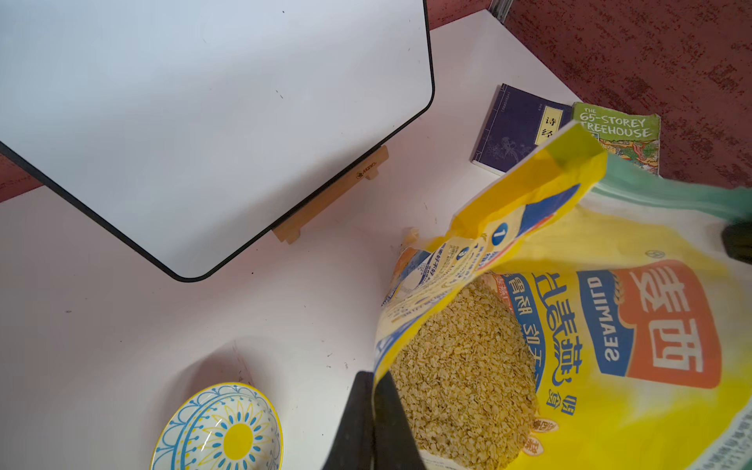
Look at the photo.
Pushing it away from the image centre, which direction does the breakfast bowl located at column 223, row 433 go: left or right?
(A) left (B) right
A
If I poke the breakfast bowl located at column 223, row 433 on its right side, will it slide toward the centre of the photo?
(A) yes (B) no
B
